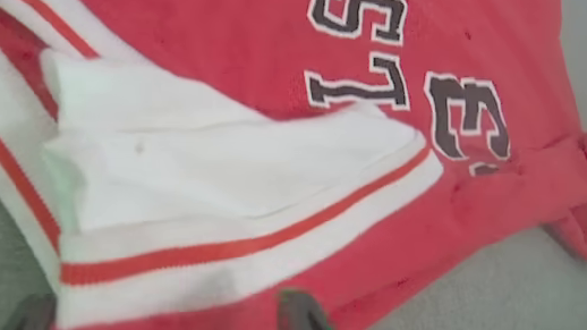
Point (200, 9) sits 18.4 centimeters from the camera.
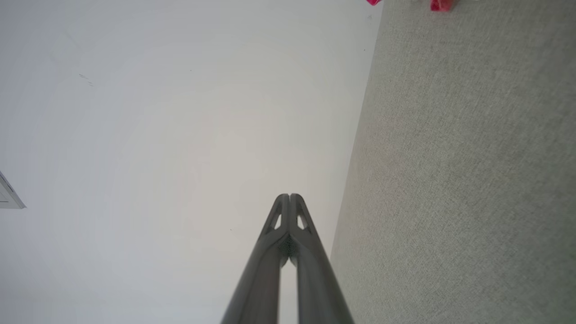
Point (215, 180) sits 61.3 centimeters from the camera.
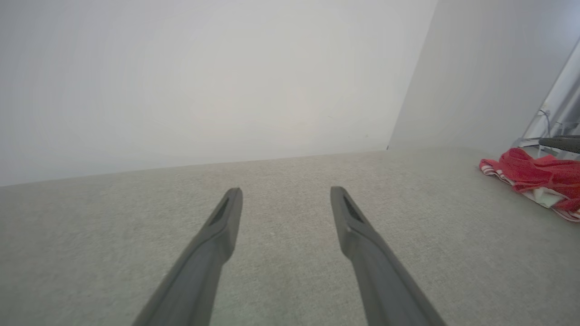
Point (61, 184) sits 29.5 centimeters from the camera.
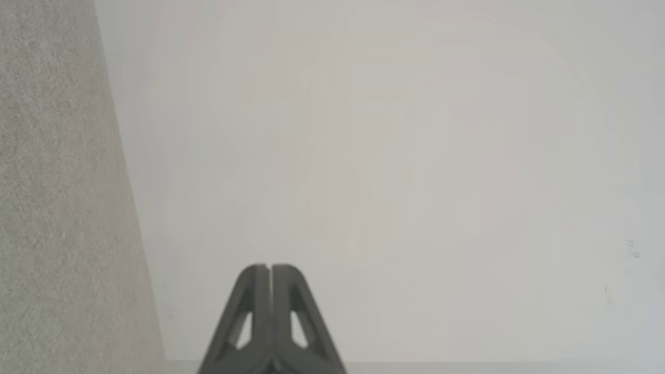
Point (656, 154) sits 59.7 centimeters from the camera.
